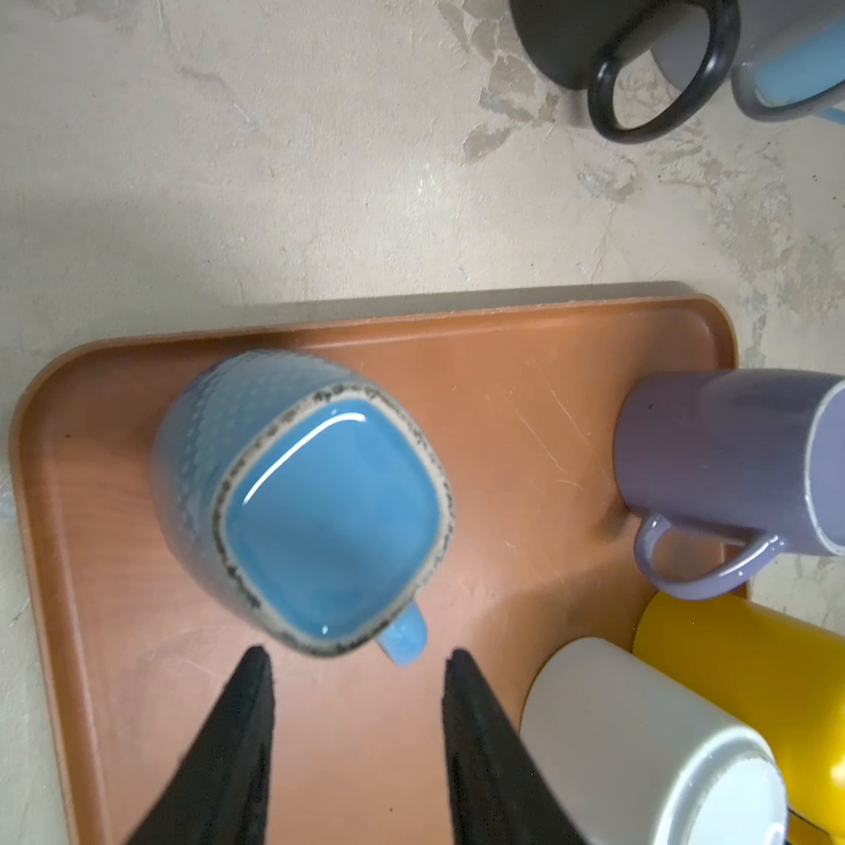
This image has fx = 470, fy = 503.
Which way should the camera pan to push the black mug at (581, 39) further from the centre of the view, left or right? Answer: left
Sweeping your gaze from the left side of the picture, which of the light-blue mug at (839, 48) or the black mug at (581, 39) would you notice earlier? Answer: the black mug
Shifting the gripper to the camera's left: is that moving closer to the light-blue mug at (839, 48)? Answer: no
